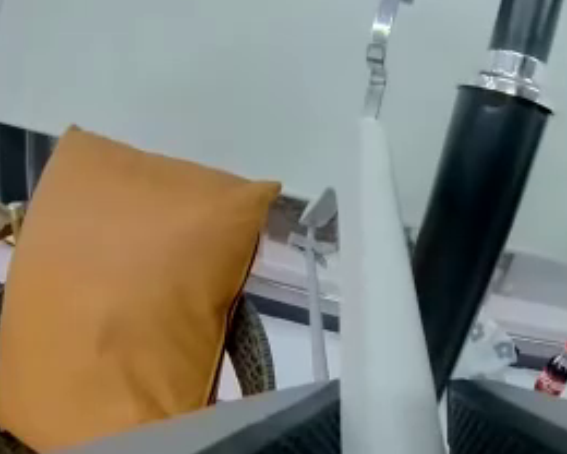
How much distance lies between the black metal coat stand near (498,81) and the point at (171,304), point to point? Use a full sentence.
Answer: Measured in 3D, the distance from the black metal coat stand near (498,81) to the point at (171,304) is 44.4 cm.
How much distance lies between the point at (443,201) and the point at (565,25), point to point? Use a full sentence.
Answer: Measured in 3D, the distance from the point at (443,201) to the point at (565,25) is 59.9 cm.
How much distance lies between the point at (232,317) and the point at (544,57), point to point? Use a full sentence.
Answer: Measured in 3D, the distance from the point at (232,317) to the point at (544,57) is 48.1 cm.
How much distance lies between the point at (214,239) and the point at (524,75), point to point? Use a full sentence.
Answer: Measured in 3D, the distance from the point at (214,239) to the point at (524,75) is 41.6 cm.
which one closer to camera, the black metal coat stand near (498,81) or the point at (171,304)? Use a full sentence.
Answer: Between the black metal coat stand near (498,81) and the point at (171,304), the lens is nearest to the black metal coat stand near (498,81).
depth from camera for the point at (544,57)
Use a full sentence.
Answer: In this image, the depth of the point at (544,57) is roughly 11.3 cm.
